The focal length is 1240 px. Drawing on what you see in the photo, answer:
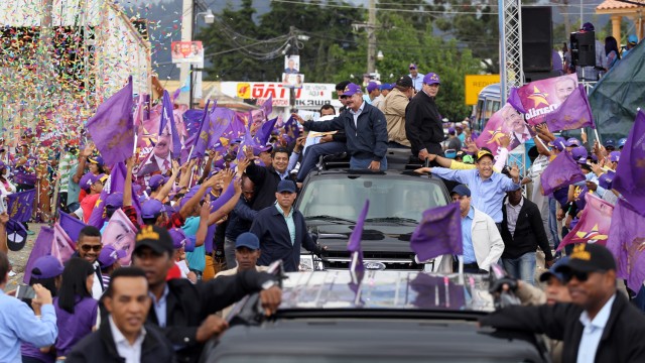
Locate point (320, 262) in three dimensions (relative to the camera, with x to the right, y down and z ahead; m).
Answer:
(-0.01, 0.78, 11.87)

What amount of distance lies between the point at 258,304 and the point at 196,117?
1435 cm

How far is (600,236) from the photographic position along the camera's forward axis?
11922 mm

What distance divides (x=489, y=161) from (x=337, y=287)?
831 cm

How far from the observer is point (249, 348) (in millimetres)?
4629

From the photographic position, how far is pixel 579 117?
51.0 feet

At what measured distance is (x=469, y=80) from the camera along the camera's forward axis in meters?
57.3

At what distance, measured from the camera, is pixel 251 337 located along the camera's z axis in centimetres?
469

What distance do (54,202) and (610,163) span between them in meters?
12.1

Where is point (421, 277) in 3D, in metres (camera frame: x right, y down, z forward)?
(0.46, 0.44, 5.68)

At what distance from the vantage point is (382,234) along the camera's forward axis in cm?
1207

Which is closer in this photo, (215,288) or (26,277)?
(215,288)

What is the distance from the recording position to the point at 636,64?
2433 cm

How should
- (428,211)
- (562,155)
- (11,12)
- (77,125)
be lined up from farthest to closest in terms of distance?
(11,12), (77,125), (562,155), (428,211)

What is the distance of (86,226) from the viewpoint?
851 centimetres

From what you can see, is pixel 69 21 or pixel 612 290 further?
pixel 69 21

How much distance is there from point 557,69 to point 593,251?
2280cm

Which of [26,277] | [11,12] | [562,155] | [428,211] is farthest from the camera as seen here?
[11,12]

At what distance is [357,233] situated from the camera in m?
6.35

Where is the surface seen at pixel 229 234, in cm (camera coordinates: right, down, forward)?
(-101, 57, 1340)

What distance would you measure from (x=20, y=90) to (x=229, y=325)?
43.5ft

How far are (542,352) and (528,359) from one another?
199mm

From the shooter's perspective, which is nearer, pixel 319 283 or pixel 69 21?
pixel 319 283
